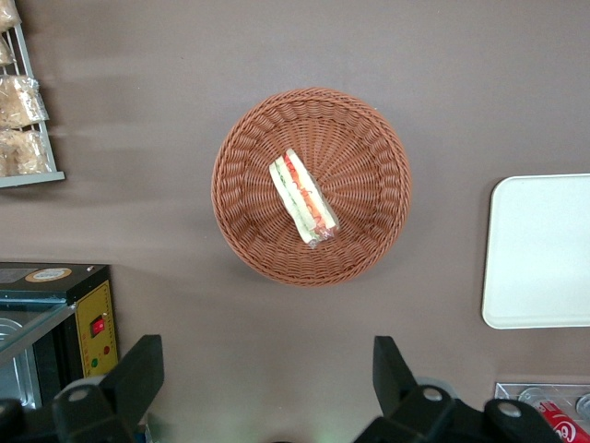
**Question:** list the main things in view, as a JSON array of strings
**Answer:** ["round wicker basket", "wrapped sandwich", "white tray", "rack with bagged food", "black and yellow appliance", "red can", "black gripper fingers"]

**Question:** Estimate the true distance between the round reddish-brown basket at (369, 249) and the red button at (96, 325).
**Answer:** 45.1 cm

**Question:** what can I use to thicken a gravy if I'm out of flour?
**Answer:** a cornstarch slurry

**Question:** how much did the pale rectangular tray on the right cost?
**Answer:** Can't tell the tray's price from a photo.

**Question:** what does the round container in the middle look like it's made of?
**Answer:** It looks like woven wicker or a wicker-style weave.

